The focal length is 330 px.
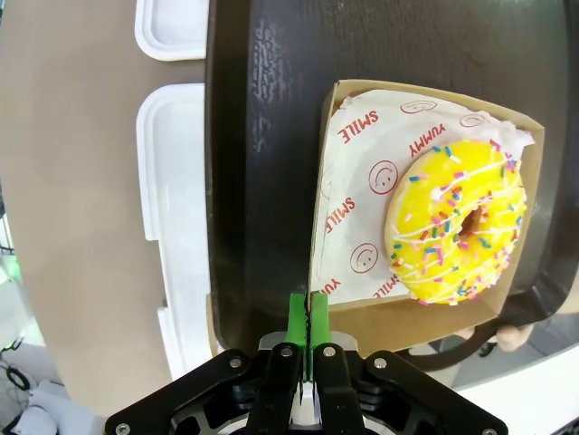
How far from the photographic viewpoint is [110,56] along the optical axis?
1.050 ft

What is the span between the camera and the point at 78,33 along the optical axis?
0.988 ft

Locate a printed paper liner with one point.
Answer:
(357, 172)

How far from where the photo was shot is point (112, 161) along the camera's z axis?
0.363m

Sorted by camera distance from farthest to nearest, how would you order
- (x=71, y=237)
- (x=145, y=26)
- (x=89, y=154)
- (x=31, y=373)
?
(x=31, y=373) → (x=71, y=237) → (x=89, y=154) → (x=145, y=26)

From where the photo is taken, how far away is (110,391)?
0.482 m

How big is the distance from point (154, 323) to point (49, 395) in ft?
5.976

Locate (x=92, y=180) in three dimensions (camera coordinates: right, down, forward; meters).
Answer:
(-0.255, -0.057, 0.367)

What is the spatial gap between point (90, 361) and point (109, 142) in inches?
14.65

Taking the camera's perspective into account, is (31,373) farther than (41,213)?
Yes

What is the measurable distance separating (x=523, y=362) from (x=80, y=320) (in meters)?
0.999

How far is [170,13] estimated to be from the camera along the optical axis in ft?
1.001

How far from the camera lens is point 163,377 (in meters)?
0.478

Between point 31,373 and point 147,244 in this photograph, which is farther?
point 31,373

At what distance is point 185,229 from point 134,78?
19.9cm

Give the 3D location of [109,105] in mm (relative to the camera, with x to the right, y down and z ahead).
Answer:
(-222, -146, 340)

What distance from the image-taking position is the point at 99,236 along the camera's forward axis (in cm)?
39.2

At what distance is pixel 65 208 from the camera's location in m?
0.373
